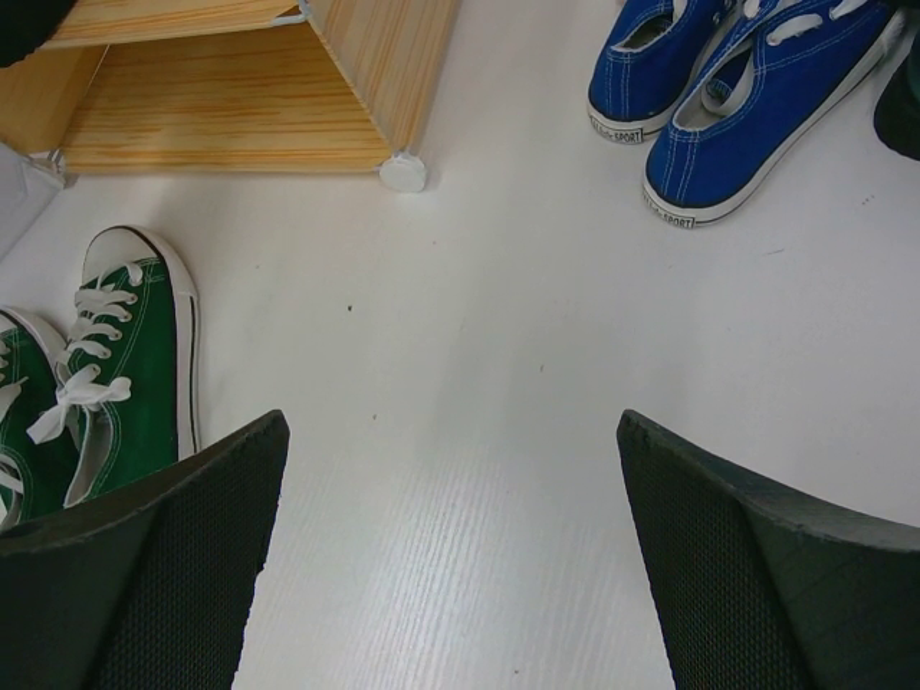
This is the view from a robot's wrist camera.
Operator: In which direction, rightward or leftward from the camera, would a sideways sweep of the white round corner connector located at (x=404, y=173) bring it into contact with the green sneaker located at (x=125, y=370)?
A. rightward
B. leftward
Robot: B.
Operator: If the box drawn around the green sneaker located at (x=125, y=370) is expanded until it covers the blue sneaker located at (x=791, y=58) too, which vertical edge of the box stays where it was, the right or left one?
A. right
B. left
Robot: B.
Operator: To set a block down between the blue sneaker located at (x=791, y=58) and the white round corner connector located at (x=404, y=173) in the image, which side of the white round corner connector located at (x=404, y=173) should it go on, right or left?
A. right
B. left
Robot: A.
